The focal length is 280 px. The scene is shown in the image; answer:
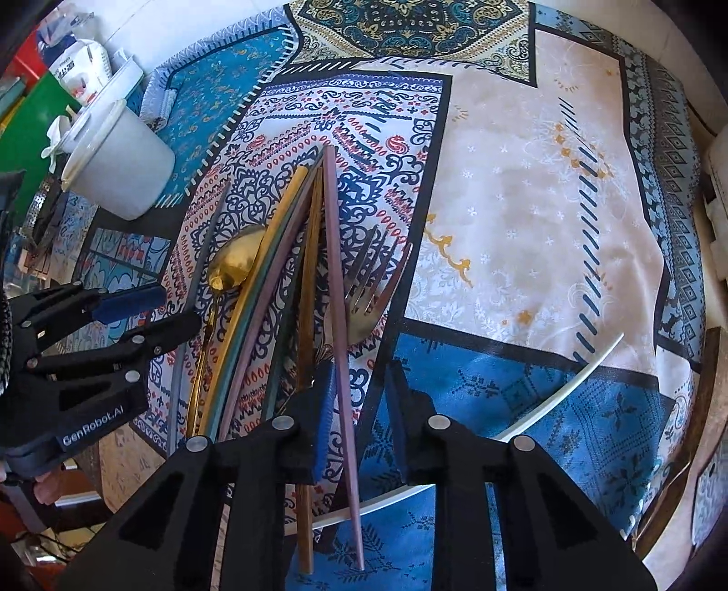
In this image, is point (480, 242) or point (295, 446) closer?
point (295, 446)

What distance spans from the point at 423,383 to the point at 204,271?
14.5 centimetres

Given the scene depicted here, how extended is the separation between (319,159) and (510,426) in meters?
0.180

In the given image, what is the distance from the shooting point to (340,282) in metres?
0.132

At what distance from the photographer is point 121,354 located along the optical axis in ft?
0.293

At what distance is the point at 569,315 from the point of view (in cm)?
11.0

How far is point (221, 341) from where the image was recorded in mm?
146

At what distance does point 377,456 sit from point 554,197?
0.550 feet

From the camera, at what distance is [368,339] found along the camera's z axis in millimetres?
128

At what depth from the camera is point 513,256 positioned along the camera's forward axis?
4.82 inches

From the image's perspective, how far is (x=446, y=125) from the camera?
0.480ft

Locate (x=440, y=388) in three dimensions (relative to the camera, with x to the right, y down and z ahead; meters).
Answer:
(0.037, 0.039, 0.117)

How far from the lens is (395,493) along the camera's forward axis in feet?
0.347

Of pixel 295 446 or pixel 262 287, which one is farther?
pixel 262 287

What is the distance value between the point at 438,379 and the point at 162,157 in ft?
0.889

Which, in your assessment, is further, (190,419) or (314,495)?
(190,419)

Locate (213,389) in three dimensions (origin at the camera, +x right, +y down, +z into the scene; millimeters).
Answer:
(-80, 50, 137)

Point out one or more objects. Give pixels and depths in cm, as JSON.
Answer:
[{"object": "silver fork", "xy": [369, 291], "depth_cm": 13.1}, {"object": "white chopstick", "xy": [569, 387], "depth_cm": 9.8}, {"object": "mauve chopstick", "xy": [337, 318], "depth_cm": 12.8}]
